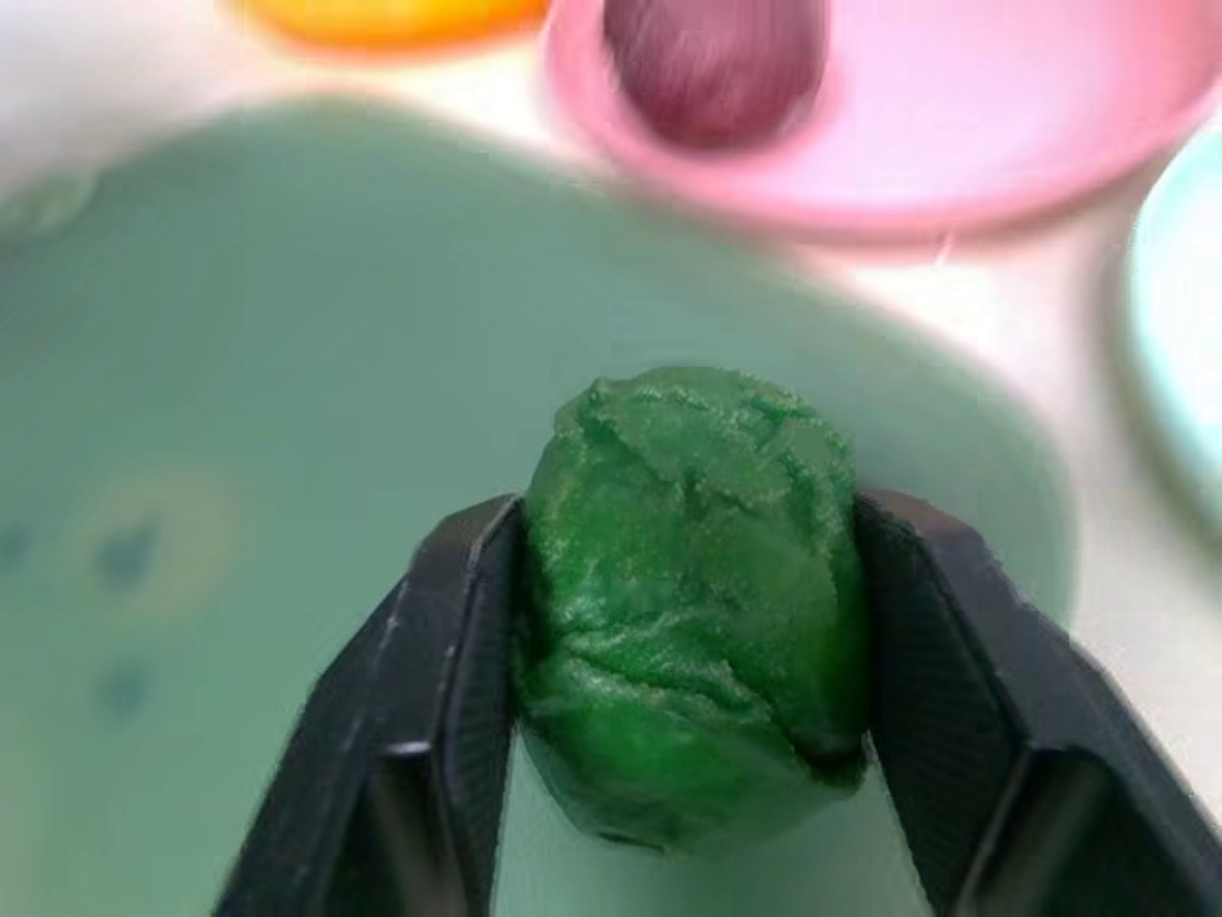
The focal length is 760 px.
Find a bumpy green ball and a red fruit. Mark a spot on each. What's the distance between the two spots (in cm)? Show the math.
Bumpy green ball: pixel (694, 679), depth ≈ 7.3 cm
Red fruit: pixel (718, 75), depth ≈ 20.0 cm
Gap in the image plane ≈ 12.5 cm
Depth gap = 20.0 − 7.3 = 12.7 cm
Straight-line distance = √(gap in the image plane² + depth gap²) = √(12.5² + 12.7²) = 17.8 cm
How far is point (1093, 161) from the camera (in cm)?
18.4
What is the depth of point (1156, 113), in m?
0.185
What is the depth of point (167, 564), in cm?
17.0
